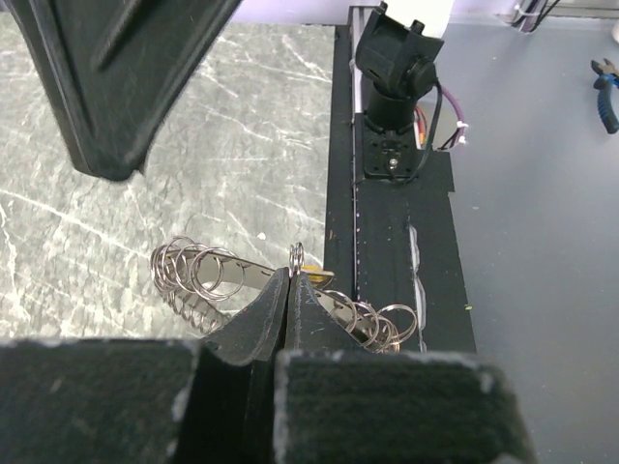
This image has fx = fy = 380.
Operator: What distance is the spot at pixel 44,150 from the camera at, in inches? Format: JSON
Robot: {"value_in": 19.8}
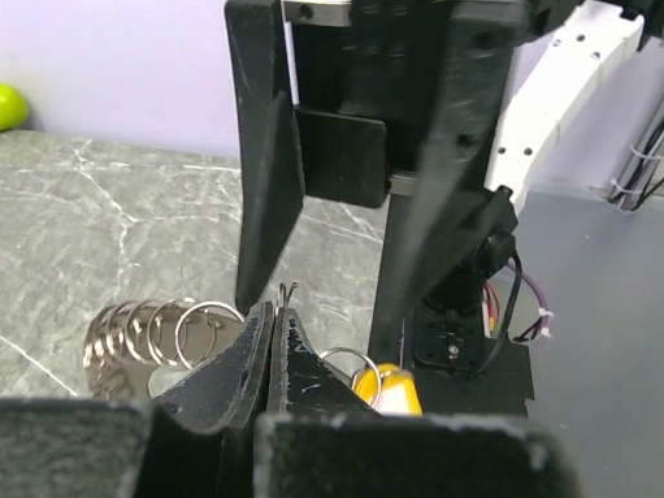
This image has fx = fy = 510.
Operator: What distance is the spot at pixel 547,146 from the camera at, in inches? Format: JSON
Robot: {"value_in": 18.1}
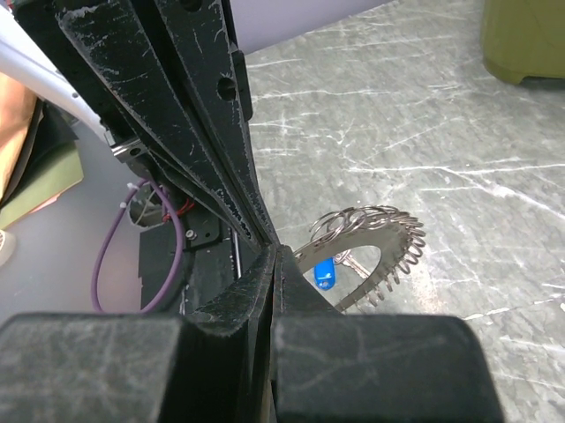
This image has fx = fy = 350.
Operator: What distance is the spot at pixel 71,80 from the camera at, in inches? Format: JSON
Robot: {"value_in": 5.0}
